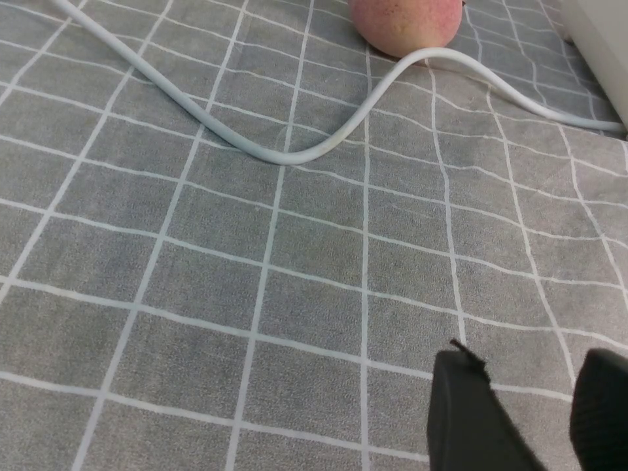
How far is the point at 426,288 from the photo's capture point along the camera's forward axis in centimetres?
28.4

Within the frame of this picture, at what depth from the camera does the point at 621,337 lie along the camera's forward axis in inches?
12.01

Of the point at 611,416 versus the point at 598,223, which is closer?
the point at 611,416

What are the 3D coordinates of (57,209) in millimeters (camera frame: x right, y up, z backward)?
(-102, 10, -234)

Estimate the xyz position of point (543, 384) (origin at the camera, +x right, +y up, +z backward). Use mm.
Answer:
(104, -67, -270)

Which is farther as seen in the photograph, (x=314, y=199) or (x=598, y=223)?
(x=598, y=223)

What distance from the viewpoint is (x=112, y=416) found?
18.6 cm

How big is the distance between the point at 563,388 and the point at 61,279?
0.220 meters

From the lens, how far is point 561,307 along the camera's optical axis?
1.019 feet

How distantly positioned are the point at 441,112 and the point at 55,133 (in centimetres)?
25.5

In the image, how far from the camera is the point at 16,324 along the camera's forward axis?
0.195 m

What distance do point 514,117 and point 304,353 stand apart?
0.276m

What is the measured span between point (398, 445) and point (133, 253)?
0.125m

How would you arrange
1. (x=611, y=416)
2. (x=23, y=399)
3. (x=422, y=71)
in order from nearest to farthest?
(x=611, y=416) < (x=23, y=399) < (x=422, y=71)

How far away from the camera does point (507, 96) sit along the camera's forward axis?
1.423 feet

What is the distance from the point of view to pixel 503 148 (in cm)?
40.1

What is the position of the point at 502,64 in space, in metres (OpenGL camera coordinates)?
(0.151, 0.137, -0.480)

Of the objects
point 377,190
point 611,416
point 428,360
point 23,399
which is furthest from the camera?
point 377,190

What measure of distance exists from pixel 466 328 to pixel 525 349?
0.031 metres

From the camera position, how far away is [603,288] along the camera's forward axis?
325mm

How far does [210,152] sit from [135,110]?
0.043m

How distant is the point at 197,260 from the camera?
0.243 metres

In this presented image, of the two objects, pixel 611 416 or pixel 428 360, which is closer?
pixel 611 416
